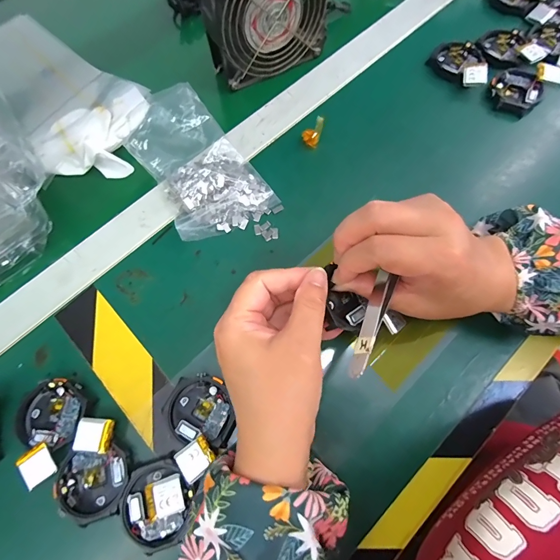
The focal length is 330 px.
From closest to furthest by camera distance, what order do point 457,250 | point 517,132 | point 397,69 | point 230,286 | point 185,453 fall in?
1. point 457,250
2. point 185,453
3. point 230,286
4. point 517,132
5. point 397,69

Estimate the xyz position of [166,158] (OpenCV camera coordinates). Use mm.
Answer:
(-112, -119, 327)

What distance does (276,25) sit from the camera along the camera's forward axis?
1.093 feet

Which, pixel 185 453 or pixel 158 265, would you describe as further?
pixel 158 265

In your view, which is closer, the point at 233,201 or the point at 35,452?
the point at 35,452

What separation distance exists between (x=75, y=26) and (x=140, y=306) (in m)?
0.422

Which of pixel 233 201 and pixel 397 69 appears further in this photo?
pixel 397 69

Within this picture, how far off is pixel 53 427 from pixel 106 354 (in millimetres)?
60

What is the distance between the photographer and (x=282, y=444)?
0.168m

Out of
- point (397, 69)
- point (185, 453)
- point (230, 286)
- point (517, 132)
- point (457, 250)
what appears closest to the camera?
point (457, 250)

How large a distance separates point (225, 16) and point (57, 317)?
309mm

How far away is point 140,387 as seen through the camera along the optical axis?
25.9 cm

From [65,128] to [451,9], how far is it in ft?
1.557

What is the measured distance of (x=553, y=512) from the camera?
0.160 metres

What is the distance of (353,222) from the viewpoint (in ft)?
0.632

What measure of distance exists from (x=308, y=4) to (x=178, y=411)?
397 millimetres

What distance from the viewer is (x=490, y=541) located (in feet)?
0.521

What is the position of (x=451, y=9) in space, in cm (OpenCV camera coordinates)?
(21.3, -33.7, 41.5)

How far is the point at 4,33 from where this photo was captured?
408mm

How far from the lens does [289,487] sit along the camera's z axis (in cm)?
16.1

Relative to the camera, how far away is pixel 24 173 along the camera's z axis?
21.1 cm

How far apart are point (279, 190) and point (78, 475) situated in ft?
0.909

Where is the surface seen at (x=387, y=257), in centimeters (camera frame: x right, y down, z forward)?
(5.9, -1.3, 18.3)
